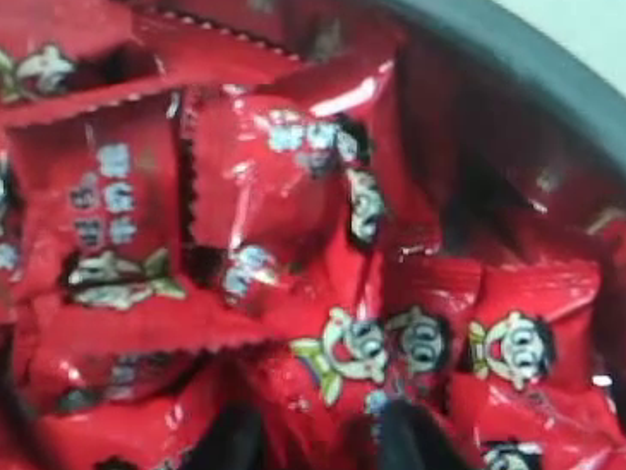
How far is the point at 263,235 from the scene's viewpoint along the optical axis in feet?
0.392

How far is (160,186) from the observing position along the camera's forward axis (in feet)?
0.395

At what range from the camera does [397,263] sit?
0.133 meters

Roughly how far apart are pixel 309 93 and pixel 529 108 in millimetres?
32

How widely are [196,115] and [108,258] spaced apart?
2.4cm

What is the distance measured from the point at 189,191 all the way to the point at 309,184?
0.018 metres

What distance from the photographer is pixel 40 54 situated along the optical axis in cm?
12.1

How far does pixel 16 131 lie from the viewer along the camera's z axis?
4.62 inches

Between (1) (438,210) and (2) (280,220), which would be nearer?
(2) (280,220)

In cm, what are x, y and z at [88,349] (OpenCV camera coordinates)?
(-3.0, 1.5, 11.5)

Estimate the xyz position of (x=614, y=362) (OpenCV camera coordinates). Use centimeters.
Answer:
(5.0, 2.1, 14.1)

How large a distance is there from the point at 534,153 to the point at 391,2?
0.033m

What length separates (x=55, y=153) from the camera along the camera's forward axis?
0.388 feet

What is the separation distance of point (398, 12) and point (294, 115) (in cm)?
2.1

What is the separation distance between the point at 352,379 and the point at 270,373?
0.45 inches

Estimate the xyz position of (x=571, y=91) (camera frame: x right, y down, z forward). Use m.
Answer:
(0.037, -0.020, 0.120)

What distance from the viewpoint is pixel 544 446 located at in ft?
0.407

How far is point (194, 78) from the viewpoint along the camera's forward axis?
0.126 meters

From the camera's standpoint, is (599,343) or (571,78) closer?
(571,78)

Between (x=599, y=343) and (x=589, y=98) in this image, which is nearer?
(x=589, y=98)

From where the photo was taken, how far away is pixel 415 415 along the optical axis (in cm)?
11.1
